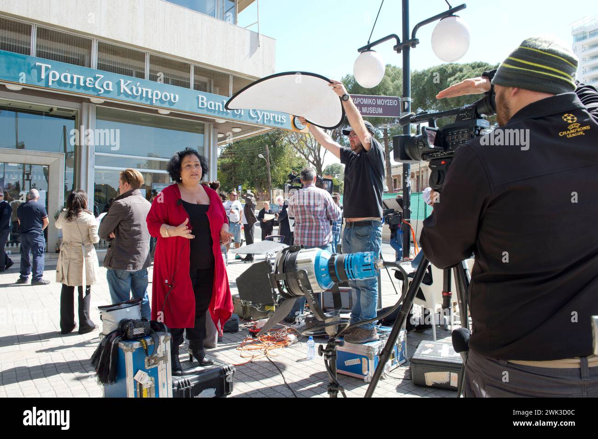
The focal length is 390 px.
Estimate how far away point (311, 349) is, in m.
4.027
